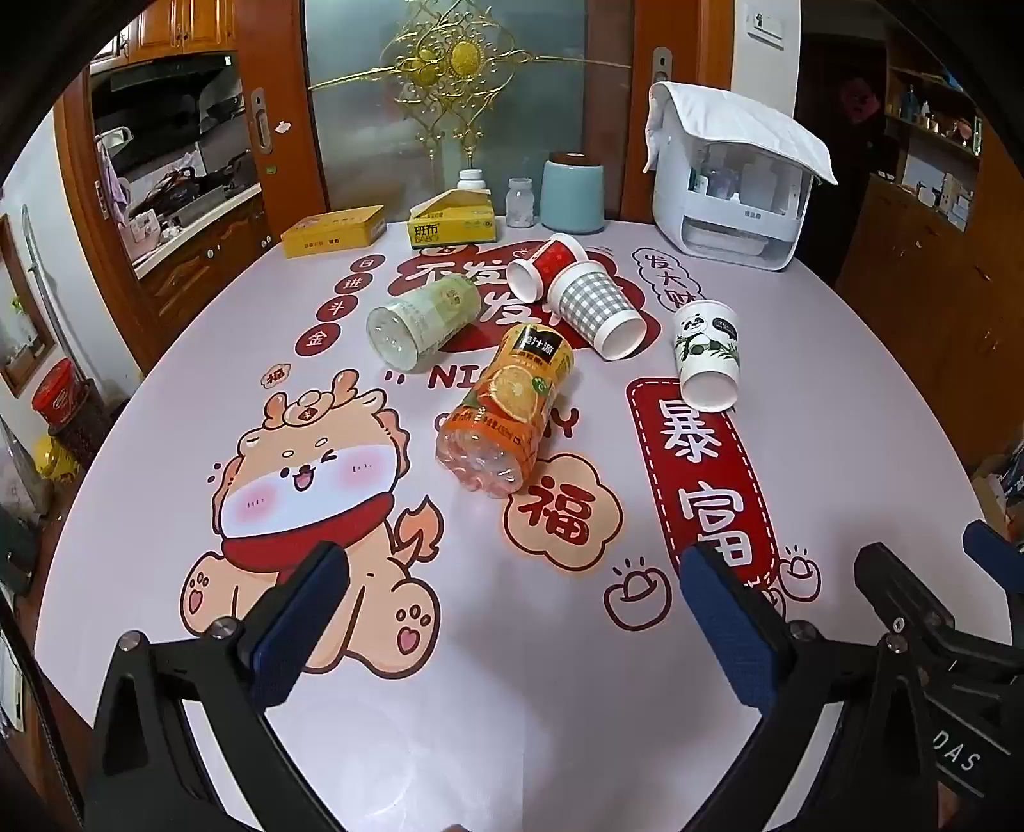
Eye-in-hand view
Which way would a fan aimed from the pale green bottle at column 422, row 320 at the white dispenser push the air, right or left as seen by the camera?
(A) right
(B) left
A
Tapping the red cup at column 544, row 264 on its left side as the camera sees it: will that move the red cup at column 544, row 264 away from the panda cup at column 704, row 358?
(A) no
(B) yes
A
Dragging the mouse pointer from the teal jar to the white dispenser in this image, which way would it move, left or right?
(A) left
(B) right
B
If a radar at the camera scanned the scene, which of the panda cup at column 704, row 358 or the white dispenser would give the shorter echo delay?
(A) the white dispenser
(B) the panda cup
B
If someone accidentally deleted half the image and the panda cup at column 704, row 358 vanished, which half went, right or left?
(A) right
(B) left
A
